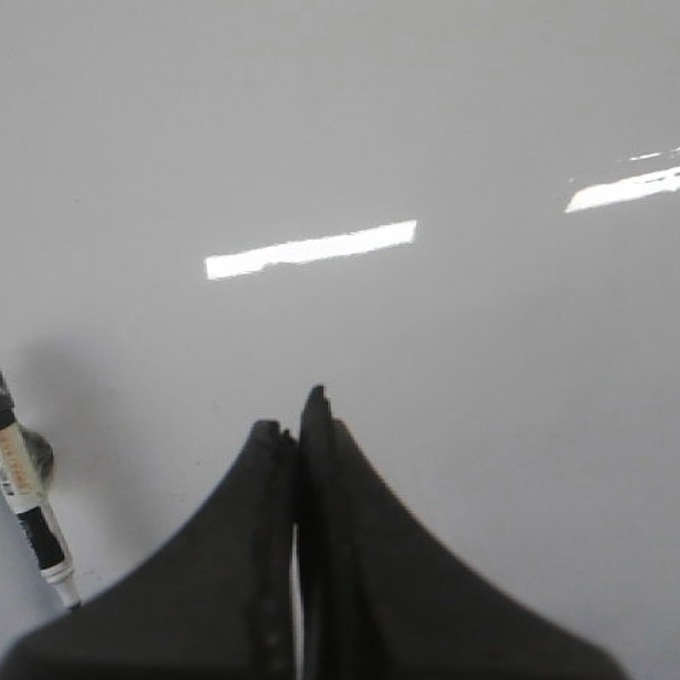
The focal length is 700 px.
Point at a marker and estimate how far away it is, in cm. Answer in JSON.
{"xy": [20, 456], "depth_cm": 32.6}
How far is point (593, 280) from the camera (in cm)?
40.4
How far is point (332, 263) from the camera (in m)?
0.380
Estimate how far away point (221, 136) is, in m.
0.370
